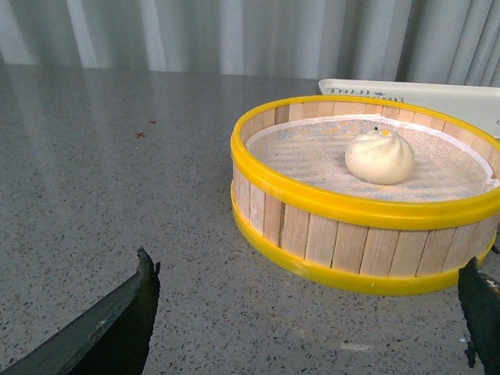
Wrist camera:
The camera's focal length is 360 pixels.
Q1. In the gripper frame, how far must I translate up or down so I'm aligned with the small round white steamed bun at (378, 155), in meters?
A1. Down 0.043 m.

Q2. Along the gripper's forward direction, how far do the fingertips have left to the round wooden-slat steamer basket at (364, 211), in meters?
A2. ~0.095 m.

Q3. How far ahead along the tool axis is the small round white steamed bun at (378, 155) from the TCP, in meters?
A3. ~0.194 m.

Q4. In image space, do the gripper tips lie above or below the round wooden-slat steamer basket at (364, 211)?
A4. Below.

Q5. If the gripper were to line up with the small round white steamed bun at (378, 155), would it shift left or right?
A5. Right.

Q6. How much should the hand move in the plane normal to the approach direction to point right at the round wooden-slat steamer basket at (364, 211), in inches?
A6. Right 1.7 in; down 1.4 in.

